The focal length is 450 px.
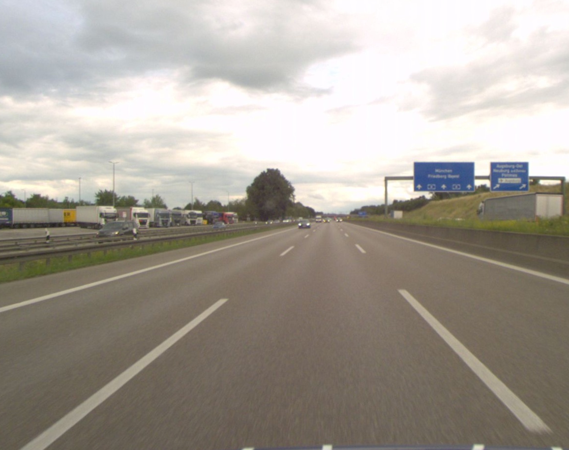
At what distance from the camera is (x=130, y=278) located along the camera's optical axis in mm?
13966

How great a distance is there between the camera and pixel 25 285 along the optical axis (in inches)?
526

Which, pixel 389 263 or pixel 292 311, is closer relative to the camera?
pixel 292 311

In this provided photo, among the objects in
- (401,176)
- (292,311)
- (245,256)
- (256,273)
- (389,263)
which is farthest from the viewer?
(401,176)

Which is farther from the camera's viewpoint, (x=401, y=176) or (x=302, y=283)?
(x=401, y=176)

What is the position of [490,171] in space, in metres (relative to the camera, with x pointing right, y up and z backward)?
(29.61, 7.58, -61.09)

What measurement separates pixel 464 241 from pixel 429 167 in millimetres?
46359

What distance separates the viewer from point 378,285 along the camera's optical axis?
10409 millimetres

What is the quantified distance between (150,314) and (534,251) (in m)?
10.3

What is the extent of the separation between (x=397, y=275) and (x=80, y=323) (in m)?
7.62

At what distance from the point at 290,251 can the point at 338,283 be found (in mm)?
11320

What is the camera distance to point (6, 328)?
7897 mm

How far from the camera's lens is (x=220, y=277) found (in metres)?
13.4

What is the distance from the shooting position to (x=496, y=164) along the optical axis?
2411 inches

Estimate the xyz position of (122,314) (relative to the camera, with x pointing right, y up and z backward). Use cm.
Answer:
(-291, -164, -859)

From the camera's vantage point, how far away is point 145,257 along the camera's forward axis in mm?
21526

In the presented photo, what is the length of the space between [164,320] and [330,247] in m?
16.7

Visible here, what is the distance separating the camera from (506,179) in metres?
61.0

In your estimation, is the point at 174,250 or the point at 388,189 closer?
the point at 174,250

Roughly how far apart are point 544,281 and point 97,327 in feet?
30.9

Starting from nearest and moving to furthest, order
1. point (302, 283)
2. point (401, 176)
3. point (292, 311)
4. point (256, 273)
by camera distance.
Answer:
point (292, 311) → point (302, 283) → point (256, 273) → point (401, 176)

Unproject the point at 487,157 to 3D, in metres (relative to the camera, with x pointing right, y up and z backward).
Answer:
(29.19, 9.59, -61.16)

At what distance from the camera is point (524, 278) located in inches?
414
